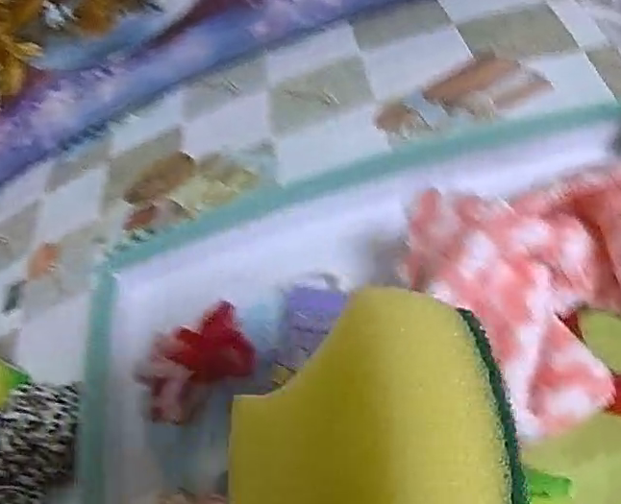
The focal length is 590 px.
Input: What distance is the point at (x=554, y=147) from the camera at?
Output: roughly 27.8 centimeters
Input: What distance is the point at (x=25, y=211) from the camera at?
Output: roughly 45.0 centimeters
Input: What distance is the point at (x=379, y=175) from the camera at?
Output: roughly 29.3 centimeters
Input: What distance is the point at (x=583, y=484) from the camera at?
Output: roughly 18.2 centimeters
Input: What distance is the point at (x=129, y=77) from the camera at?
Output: roughly 45.2 centimeters
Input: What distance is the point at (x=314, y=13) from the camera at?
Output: roughly 42.8 centimeters
